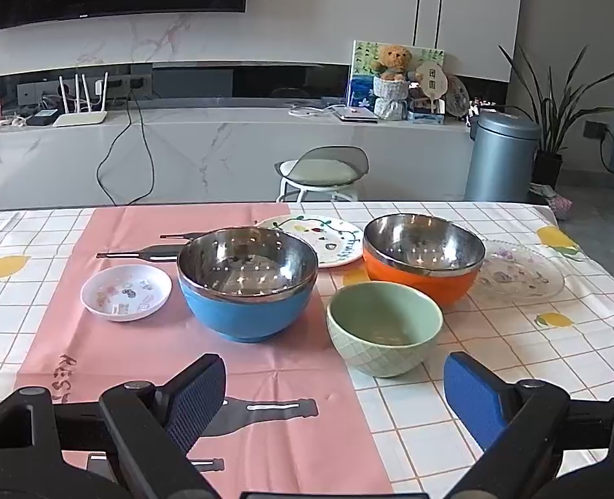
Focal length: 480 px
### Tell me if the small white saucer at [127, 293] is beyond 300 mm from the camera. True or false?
True

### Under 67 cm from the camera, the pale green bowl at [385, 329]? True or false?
True

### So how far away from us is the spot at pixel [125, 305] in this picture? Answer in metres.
0.45 m

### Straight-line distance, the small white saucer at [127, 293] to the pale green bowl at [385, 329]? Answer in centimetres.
26 cm

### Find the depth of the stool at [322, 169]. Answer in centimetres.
140 cm

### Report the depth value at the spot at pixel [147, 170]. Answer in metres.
1.59 m

